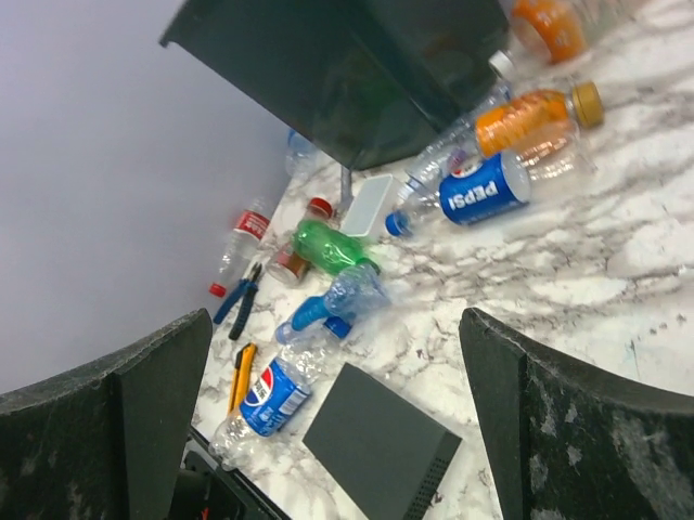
gripper advance to level with the blue-capped bottle at (524, 173): 25.3 cm
gripper lateral delta to the gold cap at (583, 94): 22.7 cm to the right
the gold cap at (583, 94) ahead of fingertips along the tool axis: 29.4 cm
